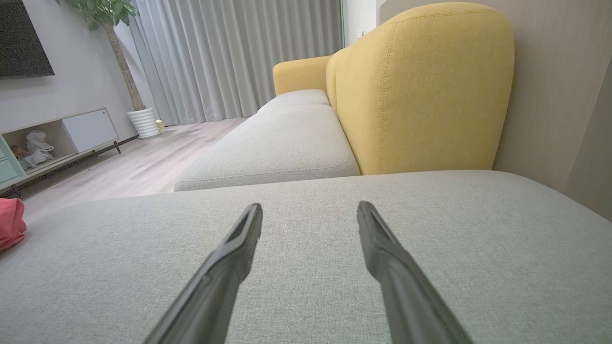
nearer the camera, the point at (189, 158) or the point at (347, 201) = the point at (347, 201)
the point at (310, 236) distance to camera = 30 centimetres
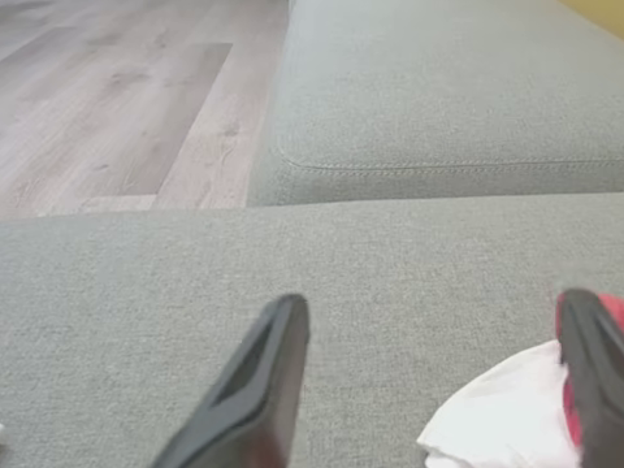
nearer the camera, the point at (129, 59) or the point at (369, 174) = the point at (369, 174)
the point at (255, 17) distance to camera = 281 centimetres
